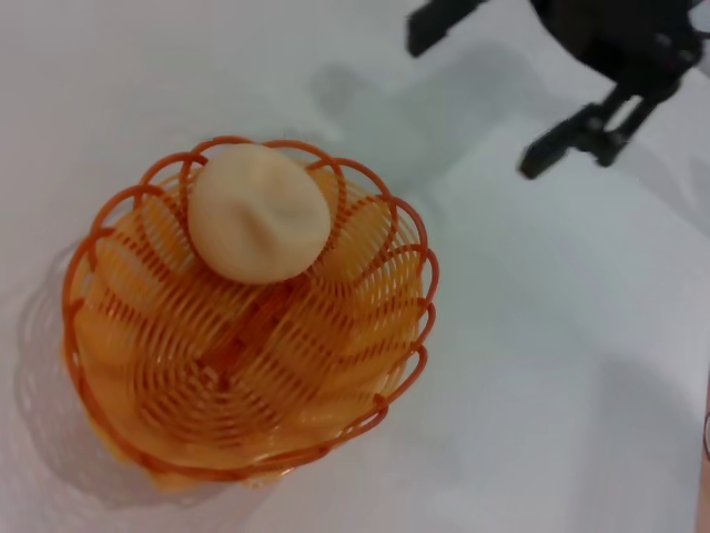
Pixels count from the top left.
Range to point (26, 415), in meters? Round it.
The estimated depth of point (26, 415) from the camera is 0.24 m.
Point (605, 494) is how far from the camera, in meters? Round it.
In this image, the depth of point (605, 494) is roughly 0.34 m.
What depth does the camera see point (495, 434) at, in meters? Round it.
The distance from the camera to point (495, 434) is 0.33 m.
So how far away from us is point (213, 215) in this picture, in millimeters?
Point (213, 215) lies at roughly 264 mm from the camera.
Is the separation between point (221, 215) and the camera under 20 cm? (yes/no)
No.
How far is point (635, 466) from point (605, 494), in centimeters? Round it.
Measured point to point, point (635, 466) and point (605, 494) are 3 cm apart.
